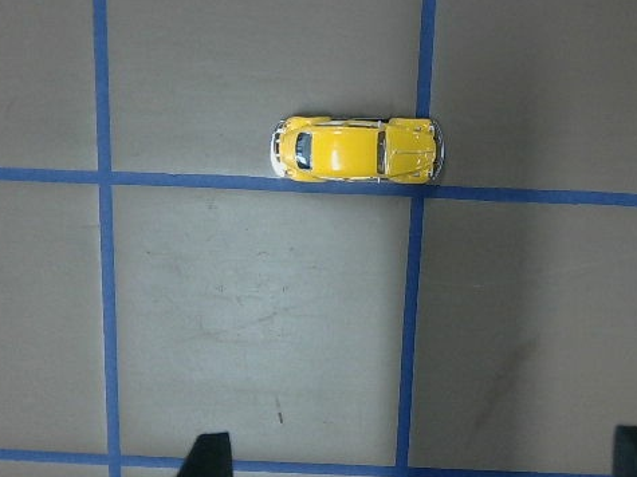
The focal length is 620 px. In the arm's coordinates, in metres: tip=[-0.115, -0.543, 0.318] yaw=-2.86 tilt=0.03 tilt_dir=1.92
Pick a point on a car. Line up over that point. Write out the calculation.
Car: pixel (314, 149)
Spot straight below the gripper: (387, 235)
Error right in the image ~ -0.051 m
Error up in the image ~ 0.069 m
Image right, in the arm's axes = (cos(yaw), sin(yaw)) = (cos(-2.86), sin(-2.86)) = (-0.961, -0.278)
Image up, in the arm's axes = (-sin(yaw), cos(yaw)) = (0.278, -0.961)
Move = error right * image right + error up * image up = -0.051 * (-0.961, -0.278) + 0.069 * (0.278, -0.961) = (0.068, -0.052) m
Goal = tip + move = (-0.115, -0.543) + (0.068, -0.052) = (-0.047, -0.595) m
Distance to move = sqrt(0.068**2 + (-0.052)**2) = 0.086 m
Lined up to begin with (within 0.02 m)? 0.086 >= 0.02, so no
